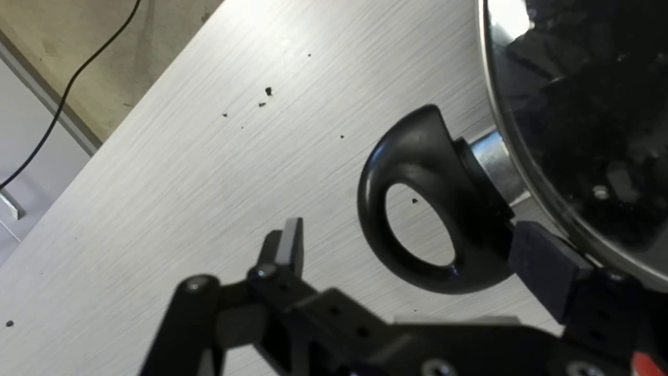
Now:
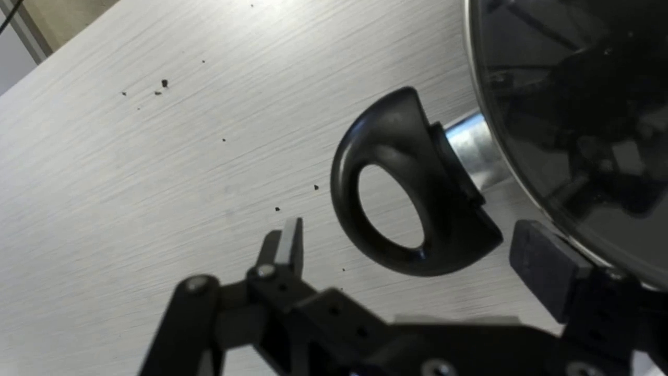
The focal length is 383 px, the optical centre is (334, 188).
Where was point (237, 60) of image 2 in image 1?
[346, 43]
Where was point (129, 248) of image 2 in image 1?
hidden
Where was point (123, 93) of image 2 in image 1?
[224, 114]
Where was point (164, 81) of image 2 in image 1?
[267, 89]
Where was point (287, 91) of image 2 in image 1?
[409, 62]
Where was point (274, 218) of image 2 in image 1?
[410, 212]
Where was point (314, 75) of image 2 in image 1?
[440, 35]
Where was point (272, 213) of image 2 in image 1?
[406, 207]
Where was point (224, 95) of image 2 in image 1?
[336, 86]
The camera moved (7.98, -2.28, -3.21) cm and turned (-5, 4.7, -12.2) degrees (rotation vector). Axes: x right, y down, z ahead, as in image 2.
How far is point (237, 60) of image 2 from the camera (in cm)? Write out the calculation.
In image 1: (346, 43)
Lens distortion: small
With the camera's turn undone = (346, 43) rotated by (5, -4.7, 12.2) degrees = (350, 7)
Shift in x = 350 - 237 = 113 px
Pixels from centre = 350 - 334 = 16 px
Depth = (focal length * move right - pixels from centre * move ahead) / shift = (383 * 7.98 - 16 * (-3.21)) / 113 = (3056.34 - (-51.36)) / 113 = 3107.7 / 113 = 27.5 cm
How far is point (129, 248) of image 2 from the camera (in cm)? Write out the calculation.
In image 1: hidden, so can't triangulate
Depth by eye: about 37.4 cm
